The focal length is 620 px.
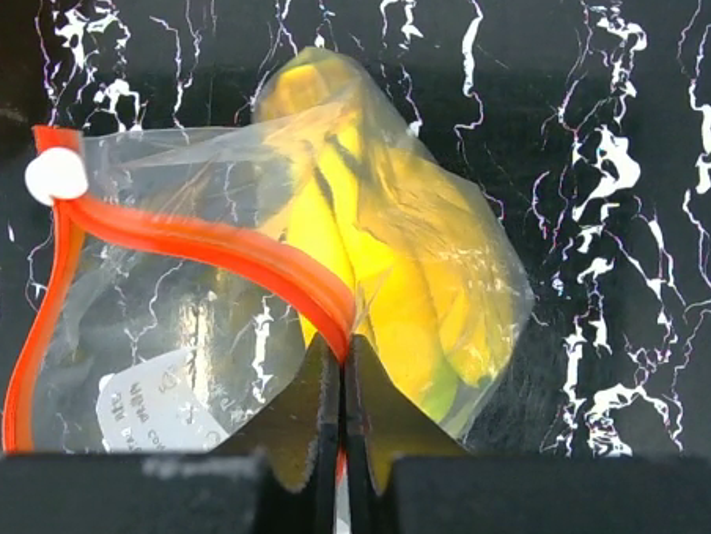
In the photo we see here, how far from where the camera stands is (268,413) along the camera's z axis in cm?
9.6

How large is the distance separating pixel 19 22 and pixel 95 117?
0.08 meters

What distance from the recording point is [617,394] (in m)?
0.37

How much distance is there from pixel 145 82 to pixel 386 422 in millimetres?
364

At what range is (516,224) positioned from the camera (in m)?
0.37

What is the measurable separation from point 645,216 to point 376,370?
305mm

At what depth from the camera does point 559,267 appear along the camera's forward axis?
371 mm

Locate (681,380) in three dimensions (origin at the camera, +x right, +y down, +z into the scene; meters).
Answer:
(0.193, 0.067, 0.364)

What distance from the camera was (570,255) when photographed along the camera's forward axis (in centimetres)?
37.1

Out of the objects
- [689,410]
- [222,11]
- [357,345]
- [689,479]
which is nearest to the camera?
[689,479]

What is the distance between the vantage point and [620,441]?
36.7 centimetres

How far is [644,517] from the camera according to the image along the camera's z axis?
32 mm

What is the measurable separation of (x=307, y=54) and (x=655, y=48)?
21.0cm

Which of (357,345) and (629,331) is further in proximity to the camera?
(629,331)

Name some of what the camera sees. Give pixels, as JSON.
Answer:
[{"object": "white slider", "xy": [55, 175]}, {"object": "red-orange zipper", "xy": [202, 243]}]

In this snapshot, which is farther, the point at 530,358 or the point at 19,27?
the point at 19,27

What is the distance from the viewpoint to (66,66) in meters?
0.40

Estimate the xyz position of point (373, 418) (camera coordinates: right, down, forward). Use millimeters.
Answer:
(3, 23, 94)
